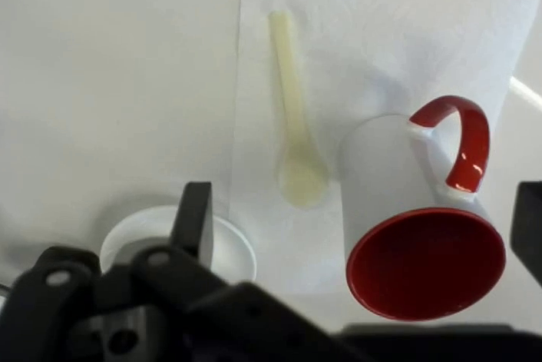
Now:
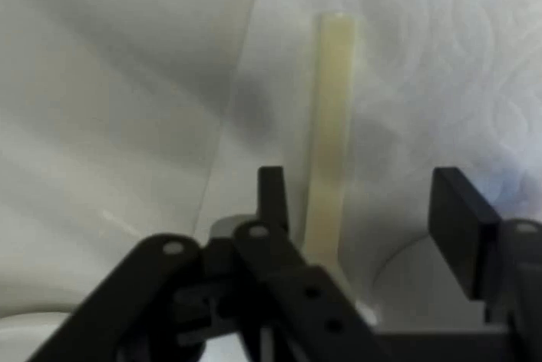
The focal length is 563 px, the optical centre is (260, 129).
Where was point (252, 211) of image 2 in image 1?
[260, 125]
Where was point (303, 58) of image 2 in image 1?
[267, 35]
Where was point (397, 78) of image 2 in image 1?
[312, 37]
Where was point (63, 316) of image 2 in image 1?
[168, 207]
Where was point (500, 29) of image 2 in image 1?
[351, 6]
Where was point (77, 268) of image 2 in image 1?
[173, 178]
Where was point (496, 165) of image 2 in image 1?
[376, 76]
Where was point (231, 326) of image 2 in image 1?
on the gripper
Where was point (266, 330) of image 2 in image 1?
on the gripper
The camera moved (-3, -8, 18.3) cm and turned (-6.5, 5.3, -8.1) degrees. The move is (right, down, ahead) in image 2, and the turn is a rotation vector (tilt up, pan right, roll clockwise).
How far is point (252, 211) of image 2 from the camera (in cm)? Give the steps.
Same point in image 1: (260, 125)
Lens distortion: small
With the camera's turn undone = (260, 125) rotated by (6.5, -5.3, 8.1) degrees = (213, 57)
Parallax in y = 57 - 211 = -154 px
Pixels from centre = 57 - 129 = -72 px
Depth = (focal length * move down - pixels from centre * move ahead) / parallax = (563 * (-8) - (-72) * 18.3) / (-154) = (-4504 - (-1317.6)) / (-154) = -3186.4 / (-154) = 20.7 cm
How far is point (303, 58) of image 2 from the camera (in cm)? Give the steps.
Same point in image 1: (267, 35)
Lens distortion: small
With the camera's turn undone = (267, 35) rotated by (6.5, -5.3, 8.1) degrees = (233, -34)
Parallax in y = -34 - 58 = -92 px
Pixels from centre = -34 - 129 = -163 px
Depth = (focal length * move down - pixels from centre * move ahead) / parallax = (563 * (-8) - (-163) * 18.3) / (-92) = (-4504 - (-2982.9)) / (-92) = -1521.1 / (-92) = 16.5 cm
